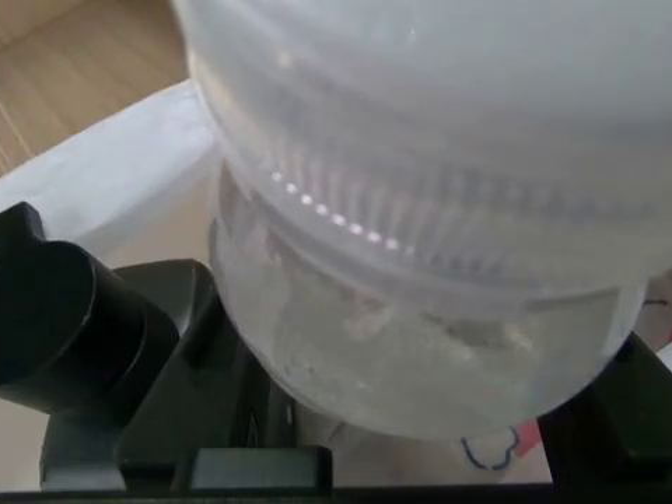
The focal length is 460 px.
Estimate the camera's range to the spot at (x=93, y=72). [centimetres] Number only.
34.1
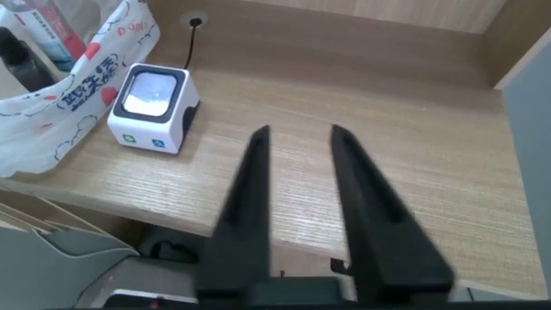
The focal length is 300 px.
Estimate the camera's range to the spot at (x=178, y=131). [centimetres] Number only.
40.3
